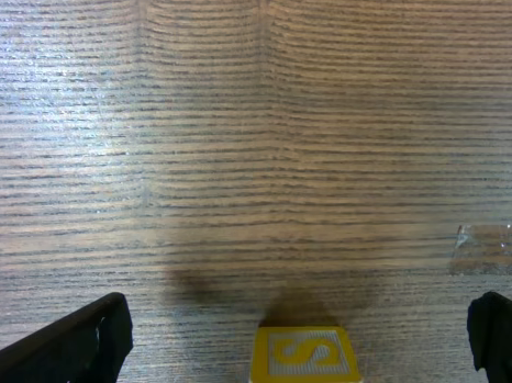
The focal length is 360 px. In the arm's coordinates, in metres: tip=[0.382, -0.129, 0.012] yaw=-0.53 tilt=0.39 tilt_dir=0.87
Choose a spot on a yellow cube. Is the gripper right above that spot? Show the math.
Yellow cube: at (304, 356)
Where the gripper would land: (298, 283)
Offset right in the picture ≈ 0.001 m
Offset up in the picture ≈ -0.016 m
Picture right, in the arm's axes = (cos(yaw), sin(yaw)) = (cos(-0.53), sin(-0.53)) = (0.863, -0.506)
Picture up, in the arm's axes = (-sin(yaw), cos(yaw)) = (0.506, 0.863)
Move = offset right × picture right + offset up × picture up = 0.001 × (0.863, -0.506) + (-0.016) × (0.506, 0.863) = (-0.007, -0.014) m
Target = tip + move = (0.382, -0.129) + (-0.007, -0.014) = (0.375, -0.143) m
Distance to move = √((-0.007)² + (-0.014)²) = 0.016 m
Lined up (within 0.02 m)? 0.016 < 0.02, so yes
